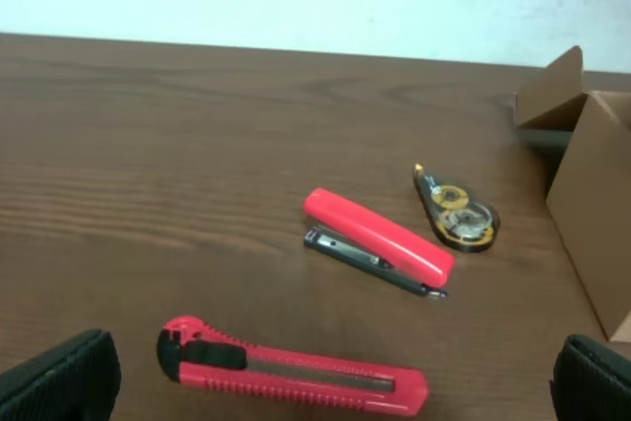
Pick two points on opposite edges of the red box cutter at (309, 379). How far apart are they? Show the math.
True span: about 14.0 cm
Edge pixels: (159, 343), (420, 406)
Span in the image = sqrt((420 - 159)^2 + (406 - 343)^2) = 268 px
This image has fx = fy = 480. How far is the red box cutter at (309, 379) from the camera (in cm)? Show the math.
Distance from the camera = focal length * true span / span in the image = 480 * 14.0 / 268 = 25.1 cm
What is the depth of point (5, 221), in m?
0.336
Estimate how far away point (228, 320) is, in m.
0.281
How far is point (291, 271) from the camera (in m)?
0.313
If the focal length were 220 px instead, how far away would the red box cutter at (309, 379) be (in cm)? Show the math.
Distance from the camera = focal length * true span / span in the image = 220 * 14.0 / 268 = 11.5 cm
